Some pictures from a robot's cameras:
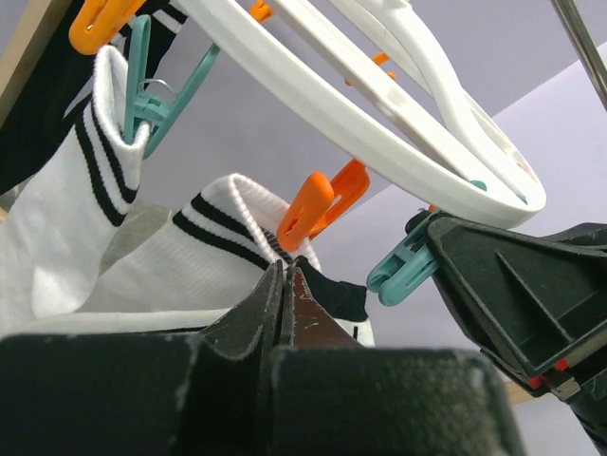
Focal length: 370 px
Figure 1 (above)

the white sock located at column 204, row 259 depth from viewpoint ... 190 millimeters
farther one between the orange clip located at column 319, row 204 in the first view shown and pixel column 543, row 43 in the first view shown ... pixel column 543, row 43 in the first view shown
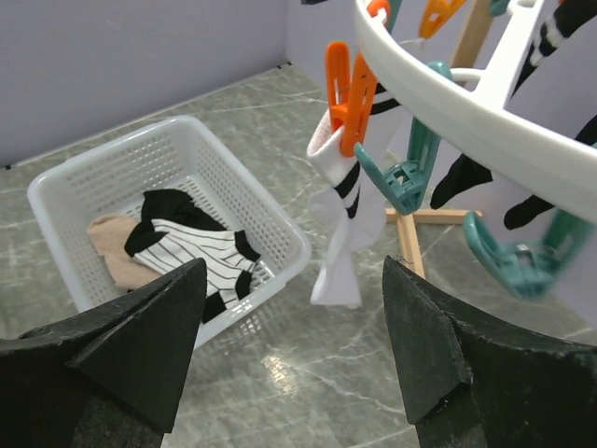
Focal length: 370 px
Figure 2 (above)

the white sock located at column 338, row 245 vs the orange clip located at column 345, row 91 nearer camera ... the orange clip
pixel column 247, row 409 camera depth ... 448 millimeters
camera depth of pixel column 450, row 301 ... 97 millimeters
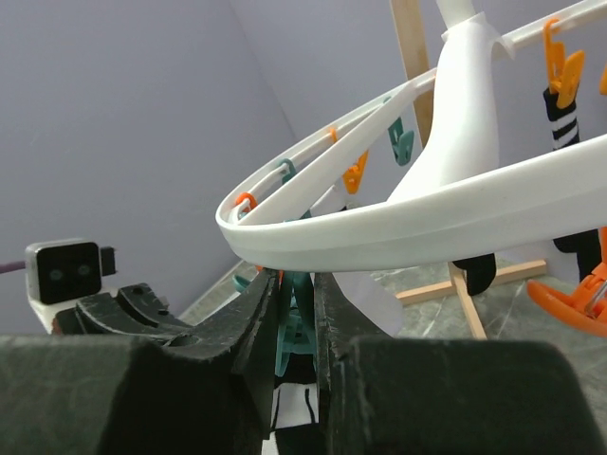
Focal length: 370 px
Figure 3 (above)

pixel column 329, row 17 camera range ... 595 millimeters
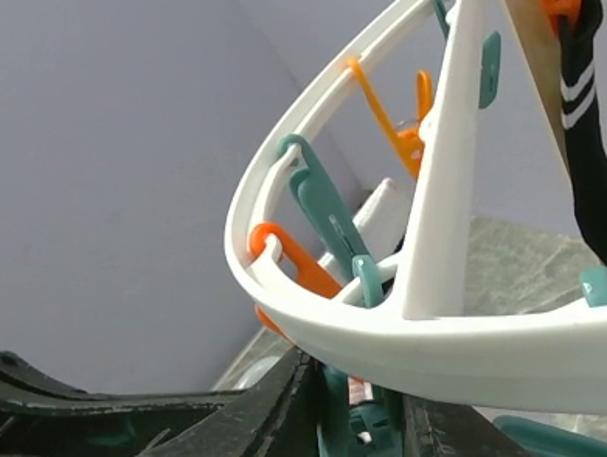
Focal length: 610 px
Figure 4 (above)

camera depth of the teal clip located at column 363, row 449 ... 140 millimeters
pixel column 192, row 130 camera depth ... 835 millimeters
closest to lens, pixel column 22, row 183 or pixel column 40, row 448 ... pixel column 40, row 448
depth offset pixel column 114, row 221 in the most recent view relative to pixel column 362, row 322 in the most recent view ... 684 millimeters
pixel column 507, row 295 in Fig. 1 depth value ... 171 millimeters
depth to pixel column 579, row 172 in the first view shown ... 600 millimeters
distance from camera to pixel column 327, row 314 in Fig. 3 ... 92 millimeters
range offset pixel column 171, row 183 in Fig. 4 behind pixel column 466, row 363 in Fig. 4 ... 729 millimeters
